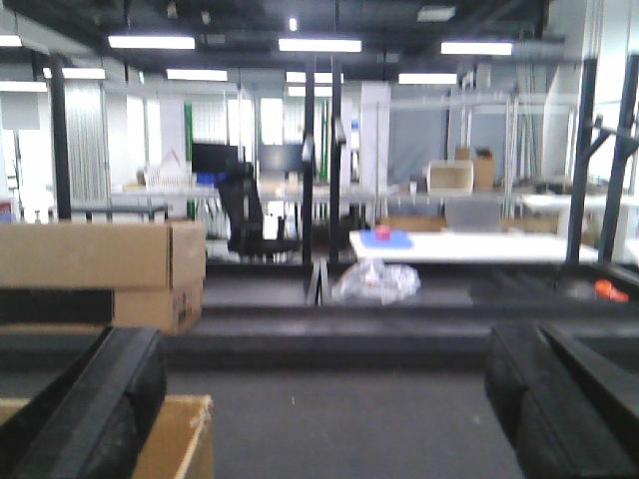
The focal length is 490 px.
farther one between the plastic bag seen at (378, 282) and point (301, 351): the plastic bag seen at (378, 282)
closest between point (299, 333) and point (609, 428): point (609, 428)
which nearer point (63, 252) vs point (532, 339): point (532, 339)
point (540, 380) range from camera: 8.7 centimeters
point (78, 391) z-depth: 8.5 centimeters
